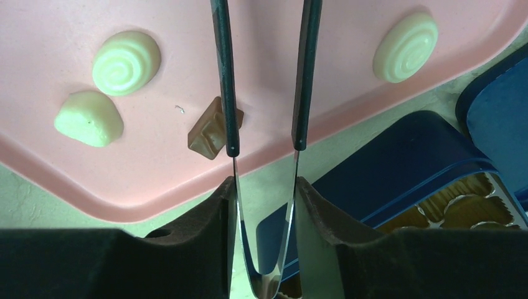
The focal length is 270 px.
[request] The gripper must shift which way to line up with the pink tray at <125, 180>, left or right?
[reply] left
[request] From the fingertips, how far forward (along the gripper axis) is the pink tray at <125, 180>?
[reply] 1.0 in
